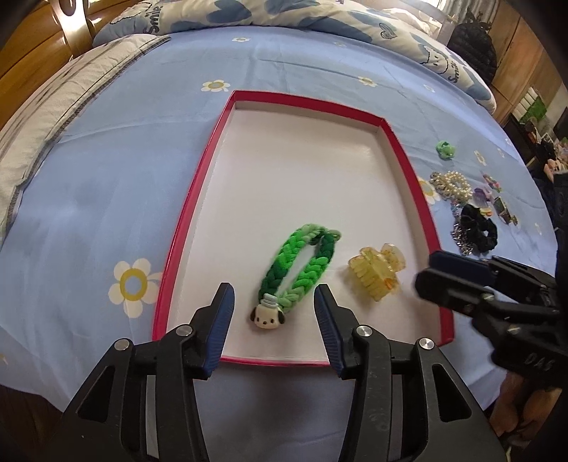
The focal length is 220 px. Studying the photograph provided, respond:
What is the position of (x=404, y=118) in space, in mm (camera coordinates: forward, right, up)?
(308, 239, 212)

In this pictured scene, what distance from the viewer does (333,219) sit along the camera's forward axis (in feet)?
0.612

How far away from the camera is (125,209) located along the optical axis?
166mm

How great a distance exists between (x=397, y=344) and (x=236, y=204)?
15.5cm

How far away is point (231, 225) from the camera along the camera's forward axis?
0.172m

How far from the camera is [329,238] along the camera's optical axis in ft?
0.535

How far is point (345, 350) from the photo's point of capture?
0.233 feet

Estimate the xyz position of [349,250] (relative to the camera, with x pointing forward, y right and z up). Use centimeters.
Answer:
(17.4, 6.2, -1.4)

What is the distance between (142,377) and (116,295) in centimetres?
9.6

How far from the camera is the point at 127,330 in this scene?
120 mm

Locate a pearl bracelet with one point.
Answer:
(451, 185)

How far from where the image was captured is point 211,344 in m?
0.075

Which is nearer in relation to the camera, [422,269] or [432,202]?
[422,269]

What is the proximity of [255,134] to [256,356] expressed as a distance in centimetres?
21.8

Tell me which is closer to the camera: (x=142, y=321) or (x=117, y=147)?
(x=142, y=321)

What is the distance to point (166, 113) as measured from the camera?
23.8 centimetres

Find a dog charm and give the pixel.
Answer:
(302, 265)

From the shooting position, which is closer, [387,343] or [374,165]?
[387,343]

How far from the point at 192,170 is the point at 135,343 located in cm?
16.0

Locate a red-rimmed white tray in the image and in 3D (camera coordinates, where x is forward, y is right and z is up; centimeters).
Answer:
[199,199], at (17.2, -6.2, 2.8)

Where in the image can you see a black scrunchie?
(478, 227)
